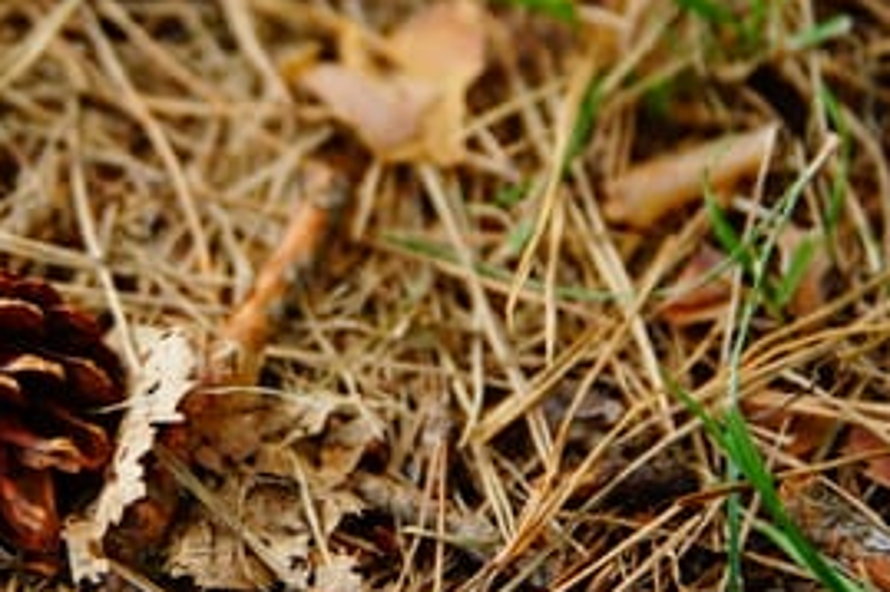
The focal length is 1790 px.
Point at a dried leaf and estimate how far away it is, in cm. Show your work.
Pixel: (133, 441)
Endpoints: (77, 580), (180, 332)
Size in pixels = √((180 − 77)² + (580 − 332)²) = 269 px
Actual size ≈ 4.3 cm
Distance = focal length × actual size / size in pixels = 1790 × 4.3 / 269 = 28.6 cm
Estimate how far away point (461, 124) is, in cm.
35.2
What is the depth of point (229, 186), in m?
0.35
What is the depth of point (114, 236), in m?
0.34
